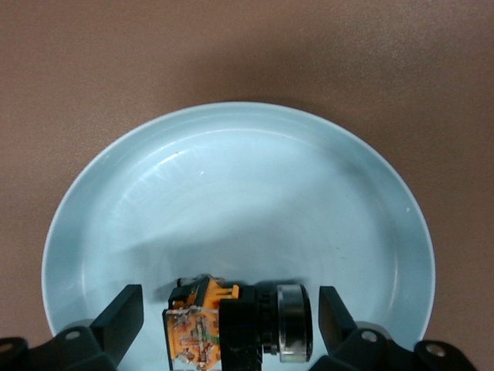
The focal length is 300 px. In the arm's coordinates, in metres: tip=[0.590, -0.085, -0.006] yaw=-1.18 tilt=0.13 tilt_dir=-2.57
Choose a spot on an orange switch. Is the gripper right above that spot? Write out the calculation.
Orange switch: pixel (235, 329)
Spot straight below the gripper: (230, 302)
Error right in the picture ≈ 0.004 m
Error up in the picture ≈ 0.006 m (as if seen from straight overhead; perspective puts the point's pixel below the landing spot)
Picture right, in the arm's axes = (cos(yaw), sin(yaw)) = (cos(-1.18), sin(-1.18)) = (0.381, -0.925)
Picture up, in the arm's axes = (-sin(yaw), cos(yaw)) = (0.925, 0.381)
Move = error right × picture right + error up × picture up = 0.004 × (0.381, -0.925) + 0.006 × (0.925, 0.381) = (0.007, -0.001) m
Goal = tip + move = (0.590, -0.085) + (0.007, -0.001) = (0.597, -0.086) m
Distance to move = √(0.007² + (-0.001)²) = 0.007 m
Lined up (within 0.02 m)? 0.007 < 0.02, so yes
